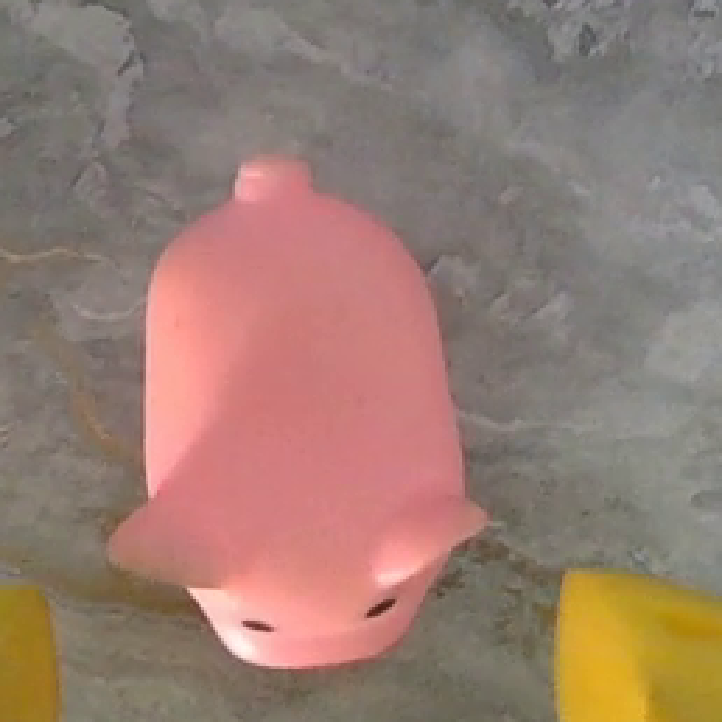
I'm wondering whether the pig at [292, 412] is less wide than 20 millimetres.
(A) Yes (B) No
B
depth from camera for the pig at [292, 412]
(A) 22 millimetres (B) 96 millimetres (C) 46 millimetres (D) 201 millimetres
B
